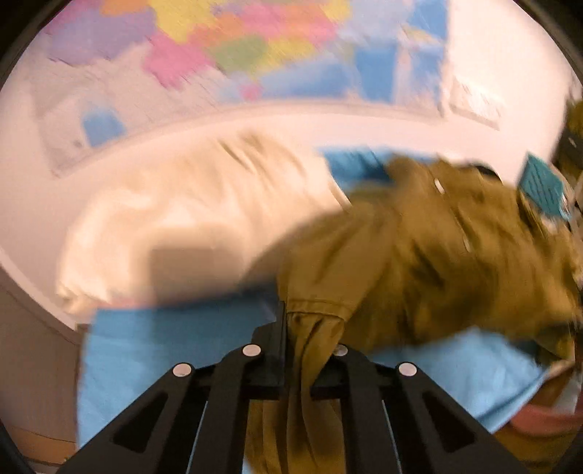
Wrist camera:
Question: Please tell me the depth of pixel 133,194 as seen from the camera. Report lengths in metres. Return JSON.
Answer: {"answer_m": 0.238}

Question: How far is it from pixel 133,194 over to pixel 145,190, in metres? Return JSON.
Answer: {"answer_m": 0.021}

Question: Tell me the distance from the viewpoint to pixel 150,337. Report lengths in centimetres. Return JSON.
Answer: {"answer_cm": 22.5}

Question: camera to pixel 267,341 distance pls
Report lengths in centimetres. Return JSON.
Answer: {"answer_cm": 8.7}

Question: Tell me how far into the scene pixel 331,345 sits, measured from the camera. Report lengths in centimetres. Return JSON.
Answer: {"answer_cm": 8.1}

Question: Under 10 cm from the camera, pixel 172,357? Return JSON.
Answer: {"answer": false}

